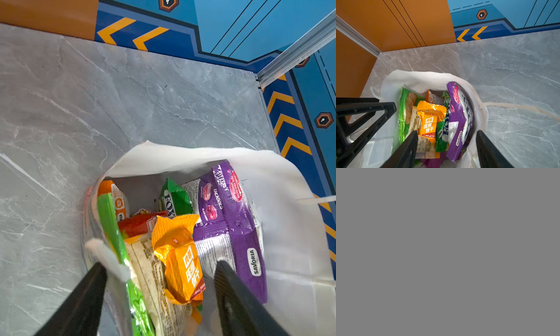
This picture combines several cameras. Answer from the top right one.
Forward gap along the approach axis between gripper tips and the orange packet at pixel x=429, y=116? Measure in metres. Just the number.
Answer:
0.092
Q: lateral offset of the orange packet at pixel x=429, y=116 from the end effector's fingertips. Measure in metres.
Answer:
0.035 to the left
